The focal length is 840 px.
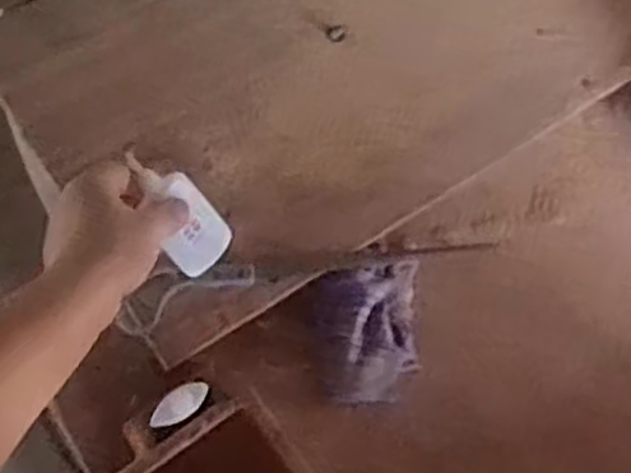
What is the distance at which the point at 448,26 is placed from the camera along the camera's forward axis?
82.0 centimetres

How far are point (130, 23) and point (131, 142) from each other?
13.3 centimetres

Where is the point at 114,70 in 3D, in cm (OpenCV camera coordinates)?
(-18.2, -15.0, 73.4)

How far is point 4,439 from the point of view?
0.440m

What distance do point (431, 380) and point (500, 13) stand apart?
34.4cm

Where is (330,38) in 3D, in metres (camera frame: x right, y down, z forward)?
(0.009, -0.182, 0.786)

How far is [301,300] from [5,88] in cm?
31.7

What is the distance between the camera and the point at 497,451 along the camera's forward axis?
2.452ft

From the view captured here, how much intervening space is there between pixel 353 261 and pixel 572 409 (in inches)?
8.40

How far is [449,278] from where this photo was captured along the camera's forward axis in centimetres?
79.1

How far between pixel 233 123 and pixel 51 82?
0.165 metres

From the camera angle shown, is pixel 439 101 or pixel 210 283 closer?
pixel 210 283

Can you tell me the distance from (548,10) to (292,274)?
365 mm

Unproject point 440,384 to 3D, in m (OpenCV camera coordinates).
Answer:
(0.093, 0.118, 0.757)

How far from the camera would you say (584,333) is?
2.661 ft

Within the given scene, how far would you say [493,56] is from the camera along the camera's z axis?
2.700 ft

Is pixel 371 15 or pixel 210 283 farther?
pixel 371 15

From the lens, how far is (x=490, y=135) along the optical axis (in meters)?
0.806

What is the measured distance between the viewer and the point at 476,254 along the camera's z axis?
80.7 cm

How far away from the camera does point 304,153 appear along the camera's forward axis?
74.8 centimetres
